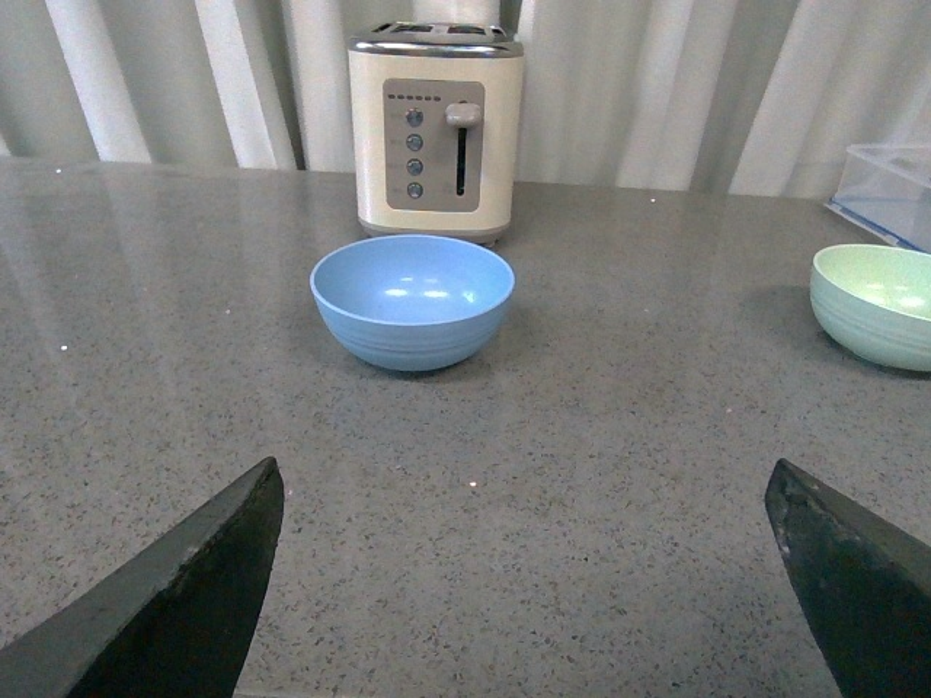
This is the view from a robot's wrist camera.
The side of the gripper that the green bowl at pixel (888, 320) is on is the right.
Moving straight along its axis, the tool tip reaches the level of the green bowl after 10 inches.
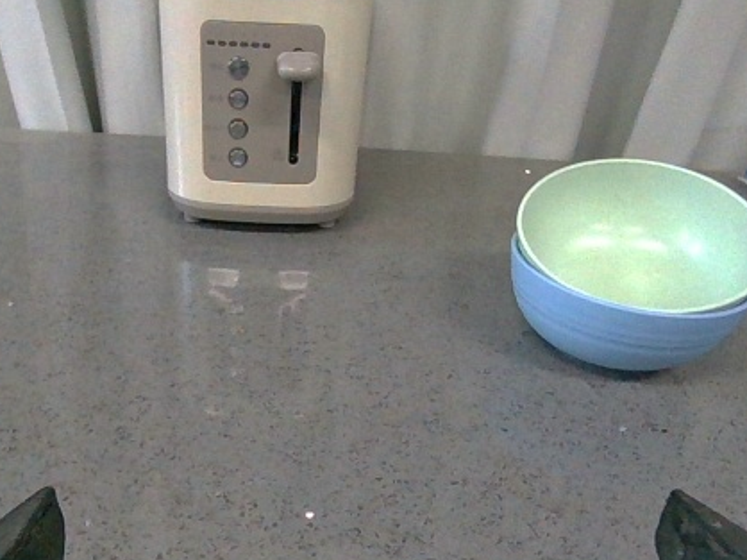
The side of the gripper that the green bowl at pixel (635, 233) is on is the right.
Moving straight along its axis, the tool tip reaches the level of the green bowl after 14 inches.
